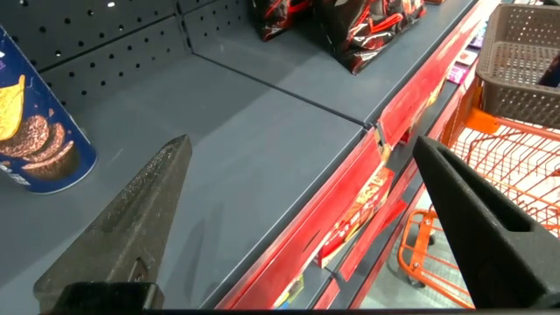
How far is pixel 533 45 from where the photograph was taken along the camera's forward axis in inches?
25.62

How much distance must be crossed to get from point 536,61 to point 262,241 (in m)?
0.771

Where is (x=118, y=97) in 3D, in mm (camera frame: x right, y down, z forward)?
(-203, -80, 359)

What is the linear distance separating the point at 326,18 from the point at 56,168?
354 mm

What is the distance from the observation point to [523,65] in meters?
0.628

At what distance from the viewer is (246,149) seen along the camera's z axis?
286 millimetres

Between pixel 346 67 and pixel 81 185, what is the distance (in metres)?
0.328

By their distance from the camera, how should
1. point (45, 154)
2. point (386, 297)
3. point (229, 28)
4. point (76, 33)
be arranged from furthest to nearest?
point (386, 297) → point (229, 28) → point (76, 33) → point (45, 154)

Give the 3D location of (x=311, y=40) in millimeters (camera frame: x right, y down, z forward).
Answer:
(49, -180, 426)

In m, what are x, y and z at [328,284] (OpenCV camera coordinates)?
(0.098, 0.247, 0.570)

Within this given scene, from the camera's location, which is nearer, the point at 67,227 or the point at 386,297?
the point at 67,227

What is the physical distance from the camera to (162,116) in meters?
0.328

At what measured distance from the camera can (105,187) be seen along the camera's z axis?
0.264m

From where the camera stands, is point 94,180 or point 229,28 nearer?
point 94,180

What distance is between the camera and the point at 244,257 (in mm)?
214

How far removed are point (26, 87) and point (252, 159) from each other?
0.183m

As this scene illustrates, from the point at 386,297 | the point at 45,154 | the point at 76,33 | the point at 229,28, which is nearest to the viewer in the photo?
the point at 45,154

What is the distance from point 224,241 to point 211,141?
0.114 meters

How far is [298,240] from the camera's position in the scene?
0.805 ft

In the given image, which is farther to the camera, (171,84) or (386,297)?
(386,297)

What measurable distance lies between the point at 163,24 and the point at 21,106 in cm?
23.4

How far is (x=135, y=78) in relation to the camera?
15.30 inches

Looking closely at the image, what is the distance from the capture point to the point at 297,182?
10.17 inches
